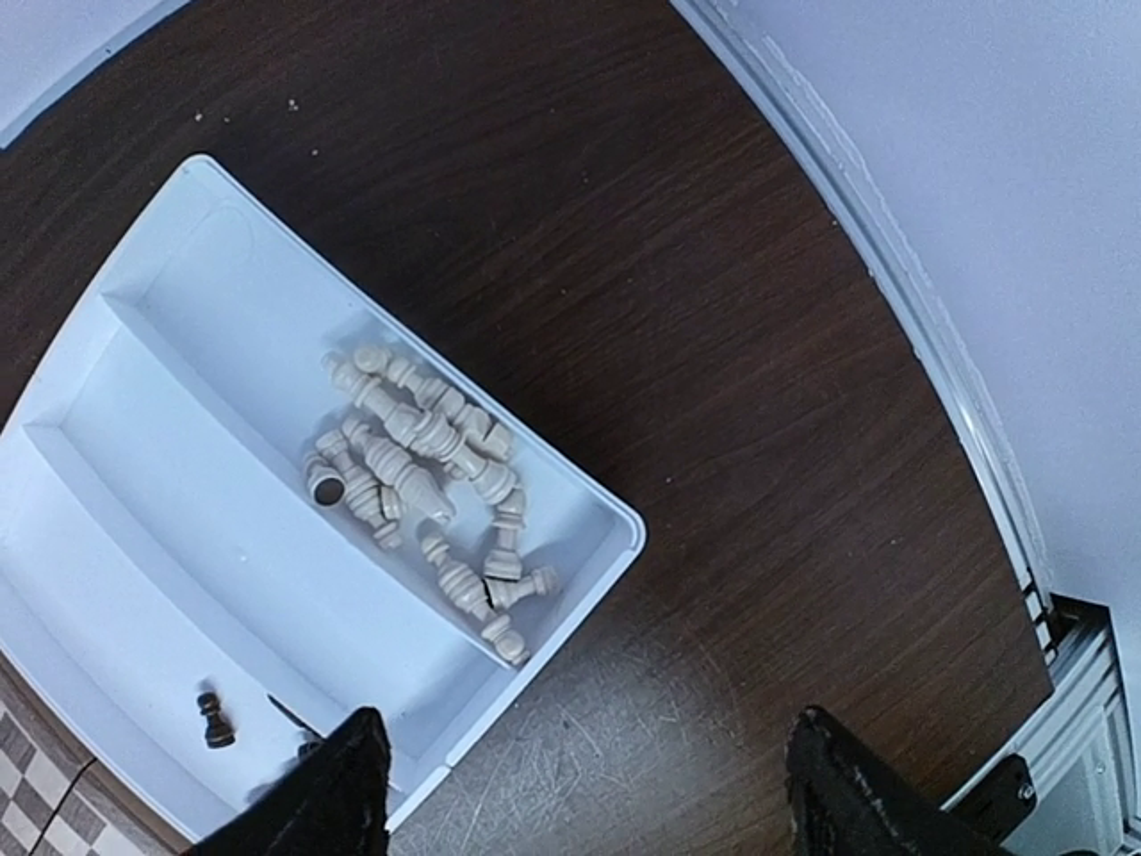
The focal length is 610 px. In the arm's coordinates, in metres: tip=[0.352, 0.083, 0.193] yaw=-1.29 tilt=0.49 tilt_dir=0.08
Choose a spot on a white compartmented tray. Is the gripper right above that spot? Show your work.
White compartmented tray: at (172, 562)
Spot straight below the gripper: (547, 576)
Gap right in the image ~ -0.188 m
Gap up in the image ~ 0.001 m
Image right, in the arm's axes = (cos(yaw), sin(yaw)) = (cos(-1.29), sin(-1.29)) = (0.277, -0.961)
Image up, in the arm's axes = (-sin(yaw), cos(yaw)) = (0.961, 0.277)
Move = gap right * image right + gap up * image up = -0.188 * (0.277, -0.961) + 0.001 * (0.961, 0.277) = (-0.051, 0.181) m
Goal = tip + move = (0.352, 0.083) + (-0.051, 0.181) = (0.301, 0.264) m
Distance to move = sqrt((-0.051)**2 + 0.181**2) = 0.188 m
Lined up (within 0.02 m)? 0.188 >= 0.02, so no
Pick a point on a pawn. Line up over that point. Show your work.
Pawn: at (220, 732)
Spot straight below the gripper: (547, 576)
Gap right in the image ~ -0.167 m
Gap up in the image ~ -0.084 m
Image right, in the arm's axes = (cos(yaw), sin(yaw)) = (cos(-1.29), sin(-1.29)) = (0.277, -0.961)
Image up, in the arm's axes = (-sin(yaw), cos(yaw)) = (0.961, 0.277)
Move = gap right * image right + gap up * image up = -0.167 * (0.277, -0.961) + (-0.084) * (0.961, 0.277) = (-0.127, 0.137) m
Goal = tip + move = (0.352, 0.083) + (-0.127, 0.137) = (0.225, 0.220) m
Distance to move = sqrt((-0.127)**2 + 0.137**2) = 0.187 m
Lined up to begin with (within 0.02 m)? 0.187 >= 0.02, so no
